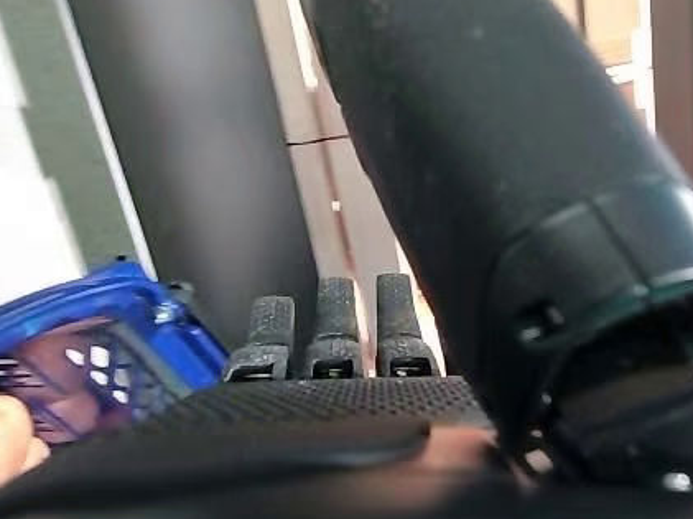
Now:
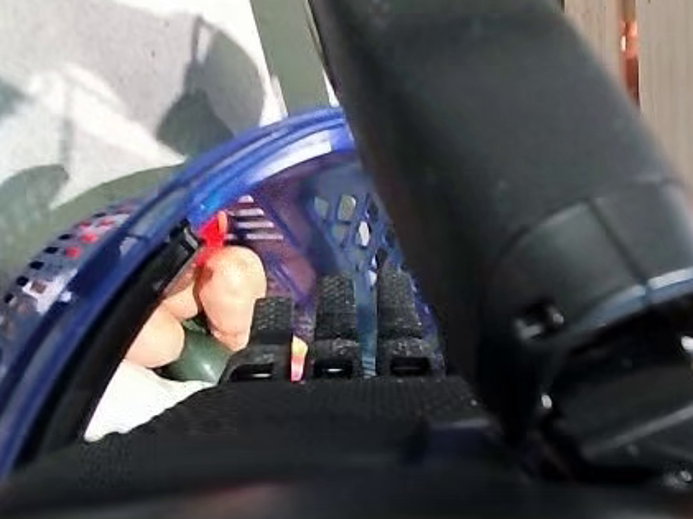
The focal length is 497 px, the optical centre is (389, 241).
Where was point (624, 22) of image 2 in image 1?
[332, 190]
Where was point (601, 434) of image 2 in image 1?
on the gripper
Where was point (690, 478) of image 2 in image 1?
on the gripper
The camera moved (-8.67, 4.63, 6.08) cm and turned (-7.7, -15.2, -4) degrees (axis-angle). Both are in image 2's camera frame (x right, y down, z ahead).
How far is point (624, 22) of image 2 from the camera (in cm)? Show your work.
Same point in image 1: (332, 190)
Lens distortion: small
Corrected for the turn = (332, 190) rotated by (7.7, 15.2, 4) degrees = (471, 121)
Shift in x = 471 - 624 = -153 px
Pixels from centre = 471 - 389 = 82 px
Depth = (focal length × move right - pixels from centre × move ahead) / shift = (497 × (-8.67) - 82 × 6.08) / (-153) = (-4308.99 - 498.56) / (-153) = -4807.55 / (-153) = 31.4 cm
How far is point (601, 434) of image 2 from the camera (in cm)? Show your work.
Same point in image 1: it moves with the camera, so can't triangulate
Estimated depth ≈ 5.9 cm
